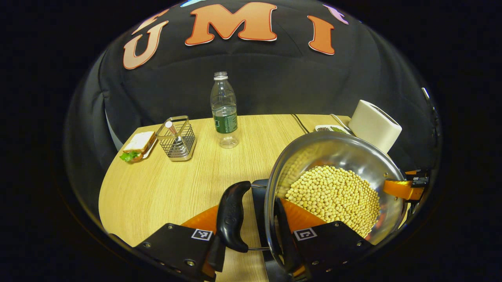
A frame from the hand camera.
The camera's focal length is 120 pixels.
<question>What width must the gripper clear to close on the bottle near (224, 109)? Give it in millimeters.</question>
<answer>~58 millimeters</answer>
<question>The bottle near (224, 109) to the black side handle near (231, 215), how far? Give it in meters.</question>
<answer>~0.234 meters</answer>
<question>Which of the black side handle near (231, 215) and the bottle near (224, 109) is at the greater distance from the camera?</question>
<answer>The bottle</answer>
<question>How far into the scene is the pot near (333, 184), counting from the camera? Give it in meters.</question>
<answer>~0.178 meters</answer>
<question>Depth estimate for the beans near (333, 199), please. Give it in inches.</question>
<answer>~6.0 inches</answer>
